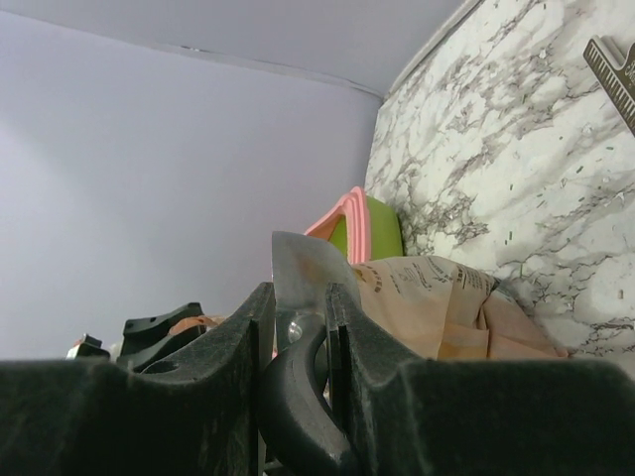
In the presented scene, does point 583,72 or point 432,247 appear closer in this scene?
point 583,72

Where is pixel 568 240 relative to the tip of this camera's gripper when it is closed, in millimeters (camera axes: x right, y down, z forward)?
(209, -18, 165)

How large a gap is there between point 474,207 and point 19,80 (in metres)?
0.99

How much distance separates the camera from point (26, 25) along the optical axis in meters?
0.86

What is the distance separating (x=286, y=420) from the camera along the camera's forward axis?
0.09 metres

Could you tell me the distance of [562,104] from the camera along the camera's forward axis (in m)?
0.35

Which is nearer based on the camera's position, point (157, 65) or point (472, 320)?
point (472, 320)

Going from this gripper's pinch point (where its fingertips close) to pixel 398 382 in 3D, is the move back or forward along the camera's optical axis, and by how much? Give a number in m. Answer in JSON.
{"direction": "back", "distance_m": 0.110}

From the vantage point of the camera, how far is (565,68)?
0.35 m

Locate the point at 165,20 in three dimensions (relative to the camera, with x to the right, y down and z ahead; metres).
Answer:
(-0.330, -0.470, 0.828)

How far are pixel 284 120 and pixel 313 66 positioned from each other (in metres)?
0.14

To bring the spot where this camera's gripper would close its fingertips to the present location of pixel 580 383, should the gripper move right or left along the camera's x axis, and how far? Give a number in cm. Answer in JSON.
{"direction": "right", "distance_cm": 2.9}

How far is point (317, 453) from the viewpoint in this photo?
0.259 feet

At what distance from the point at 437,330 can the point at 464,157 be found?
0.29 meters

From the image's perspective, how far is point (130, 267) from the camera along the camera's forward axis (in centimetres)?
90.6

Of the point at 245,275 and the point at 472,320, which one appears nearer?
the point at 472,320

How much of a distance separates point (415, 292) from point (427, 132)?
416mm

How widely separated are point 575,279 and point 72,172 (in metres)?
0.98

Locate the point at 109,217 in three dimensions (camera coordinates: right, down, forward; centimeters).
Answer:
(-48.5, -5.1, 89.7)

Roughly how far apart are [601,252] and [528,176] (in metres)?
0.12

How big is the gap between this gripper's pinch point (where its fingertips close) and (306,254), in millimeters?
41

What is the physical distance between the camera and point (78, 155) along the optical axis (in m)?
0.88

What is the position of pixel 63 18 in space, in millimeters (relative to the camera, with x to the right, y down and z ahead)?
(-568, -493, 858)

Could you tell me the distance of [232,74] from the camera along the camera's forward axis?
3.099 ft

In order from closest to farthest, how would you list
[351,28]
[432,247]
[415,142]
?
[432,247] → [415,142] → [351,28]

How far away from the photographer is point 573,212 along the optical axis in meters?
0.31

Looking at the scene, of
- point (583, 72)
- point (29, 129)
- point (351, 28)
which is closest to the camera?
point (583, 72)
